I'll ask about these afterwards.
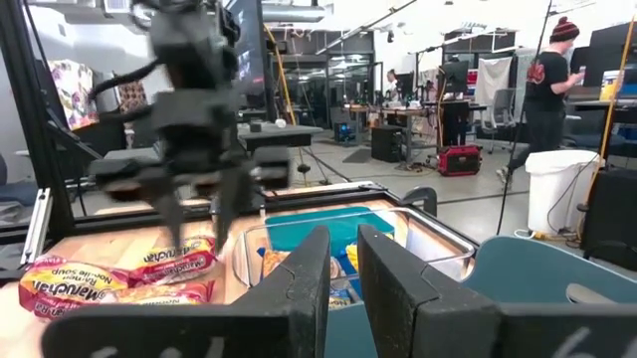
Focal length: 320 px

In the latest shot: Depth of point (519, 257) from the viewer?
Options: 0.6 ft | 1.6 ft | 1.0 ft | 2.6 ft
1.0 ft
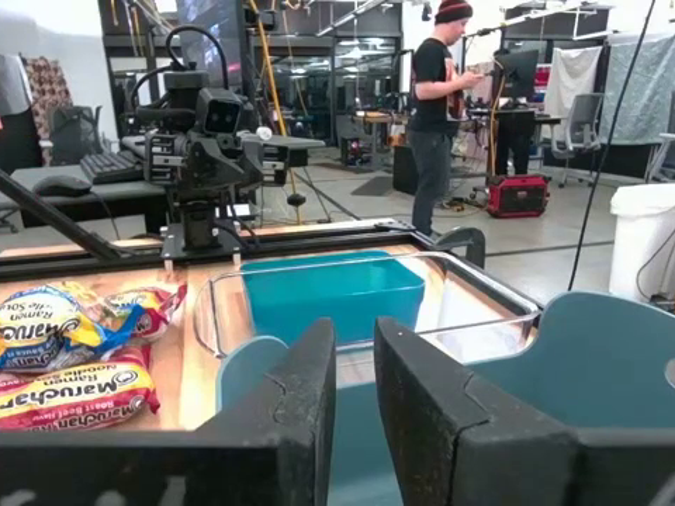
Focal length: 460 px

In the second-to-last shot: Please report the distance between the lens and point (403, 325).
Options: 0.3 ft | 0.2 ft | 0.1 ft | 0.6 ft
0.2 ft
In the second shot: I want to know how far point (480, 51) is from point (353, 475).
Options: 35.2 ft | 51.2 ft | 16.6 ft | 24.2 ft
16.6 ft
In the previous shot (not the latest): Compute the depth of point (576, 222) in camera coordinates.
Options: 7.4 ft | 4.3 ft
7.4 ft
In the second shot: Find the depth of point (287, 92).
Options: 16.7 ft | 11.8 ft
16.7 ft
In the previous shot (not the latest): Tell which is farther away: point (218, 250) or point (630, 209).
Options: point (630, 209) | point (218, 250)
point (630, 209)
